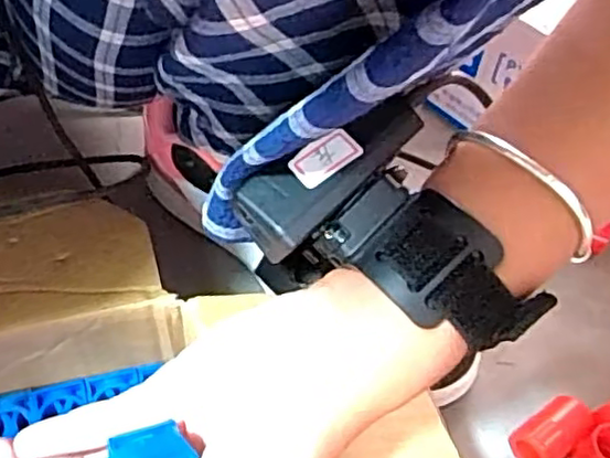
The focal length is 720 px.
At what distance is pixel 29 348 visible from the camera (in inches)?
12.11

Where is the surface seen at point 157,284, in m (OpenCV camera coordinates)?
(-0.067, 0.025, 0.319)

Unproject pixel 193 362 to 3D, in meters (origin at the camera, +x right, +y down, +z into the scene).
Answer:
(-0.040, 0.048, 0.256)

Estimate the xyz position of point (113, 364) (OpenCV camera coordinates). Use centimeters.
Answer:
(-9.1, 6.4, 33.3)

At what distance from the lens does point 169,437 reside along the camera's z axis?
9.06 inches

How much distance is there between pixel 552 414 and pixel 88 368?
0.236m

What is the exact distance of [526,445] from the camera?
365 millimetres

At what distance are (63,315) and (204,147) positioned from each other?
11.1 cm

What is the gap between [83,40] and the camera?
300mm

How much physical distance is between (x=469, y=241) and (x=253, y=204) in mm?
73

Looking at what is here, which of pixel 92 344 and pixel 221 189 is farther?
pixel 92 344

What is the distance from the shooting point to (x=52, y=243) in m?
0.339

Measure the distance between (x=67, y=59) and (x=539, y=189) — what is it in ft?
0.704

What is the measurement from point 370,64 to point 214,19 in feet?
0.135

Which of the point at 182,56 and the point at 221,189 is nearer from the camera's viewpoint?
the point at 182,56

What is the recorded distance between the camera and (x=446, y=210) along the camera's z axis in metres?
0.229

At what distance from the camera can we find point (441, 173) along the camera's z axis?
9.88 inches

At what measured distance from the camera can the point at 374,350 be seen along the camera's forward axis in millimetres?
224

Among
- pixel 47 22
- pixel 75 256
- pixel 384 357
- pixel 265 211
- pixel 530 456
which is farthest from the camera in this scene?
pixel 530 456

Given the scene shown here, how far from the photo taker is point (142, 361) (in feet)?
1.105

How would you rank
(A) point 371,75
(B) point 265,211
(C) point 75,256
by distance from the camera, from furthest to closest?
(C) point 75,256 → (B) point 265,211 → (A) point 371,75

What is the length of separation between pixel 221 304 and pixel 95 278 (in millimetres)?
63
